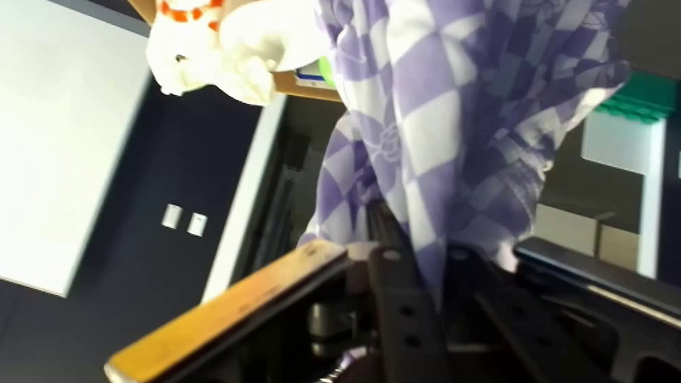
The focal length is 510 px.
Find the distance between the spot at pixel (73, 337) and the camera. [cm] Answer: 214.5 centimetres.
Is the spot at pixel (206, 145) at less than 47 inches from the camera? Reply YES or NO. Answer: NO.
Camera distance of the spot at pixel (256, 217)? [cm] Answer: 242.2 centimetres.
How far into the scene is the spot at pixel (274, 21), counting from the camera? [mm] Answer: 851 millimetres.
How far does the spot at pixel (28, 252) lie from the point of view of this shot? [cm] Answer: 217.9 centimetres.
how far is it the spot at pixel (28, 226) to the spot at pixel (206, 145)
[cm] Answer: 86.2 centimetres.
